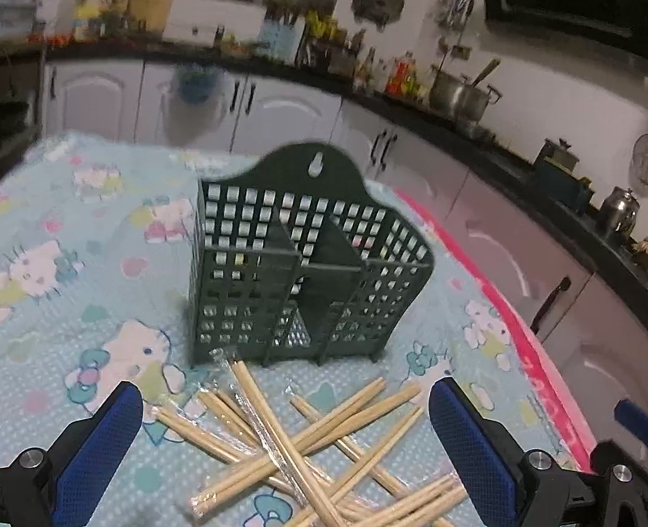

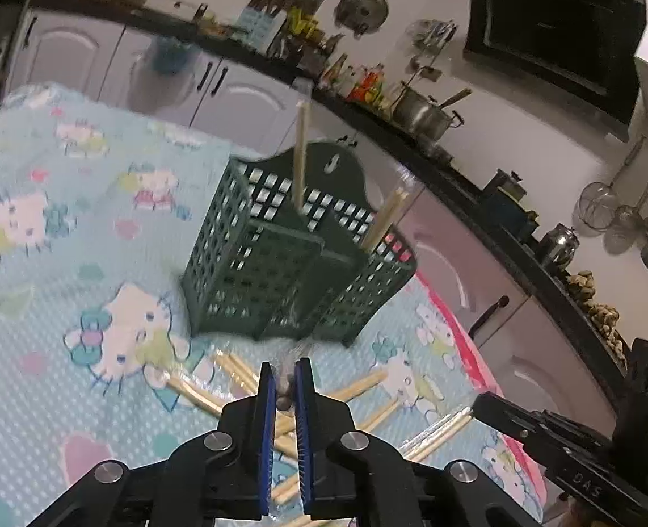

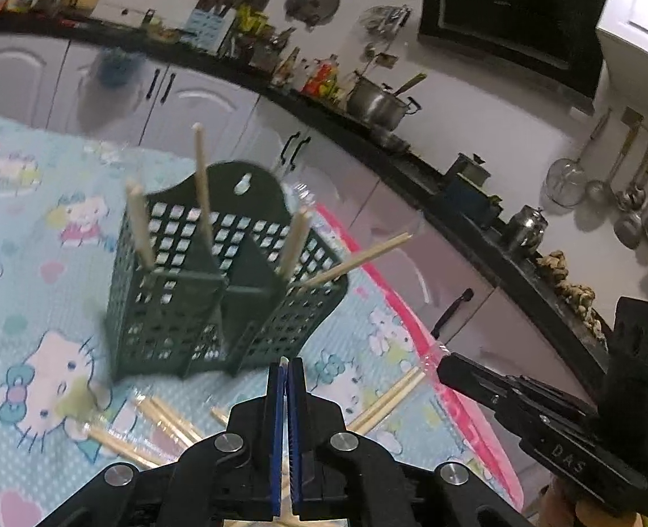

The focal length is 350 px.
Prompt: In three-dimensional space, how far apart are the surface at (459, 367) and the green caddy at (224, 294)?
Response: I get 0.155 m.

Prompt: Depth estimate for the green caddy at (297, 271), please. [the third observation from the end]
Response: 0.222 m or so.

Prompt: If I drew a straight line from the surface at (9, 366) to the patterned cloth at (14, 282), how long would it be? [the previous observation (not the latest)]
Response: Roughly 0.073 m in a straight line.

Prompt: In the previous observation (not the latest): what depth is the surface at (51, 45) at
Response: Maybe 0.812 m.

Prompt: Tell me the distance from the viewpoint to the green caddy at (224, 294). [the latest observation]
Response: 0.223 m or so.

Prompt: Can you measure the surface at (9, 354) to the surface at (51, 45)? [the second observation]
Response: Looks like 1.366 m.

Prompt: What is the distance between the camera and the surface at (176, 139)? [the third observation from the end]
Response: It's roughly 1.280 m from the lens.

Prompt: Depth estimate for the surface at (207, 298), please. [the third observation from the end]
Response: Maybe 0.212 m.

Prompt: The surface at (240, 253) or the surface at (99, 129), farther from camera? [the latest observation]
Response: My answer is the surface at (99, 129).

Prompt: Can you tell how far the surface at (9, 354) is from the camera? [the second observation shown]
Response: Somewhere near 0.142 m.

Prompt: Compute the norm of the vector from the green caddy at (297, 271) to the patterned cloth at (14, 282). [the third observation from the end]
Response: About 0.261 m apart.

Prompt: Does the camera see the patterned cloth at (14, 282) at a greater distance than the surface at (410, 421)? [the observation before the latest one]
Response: nope

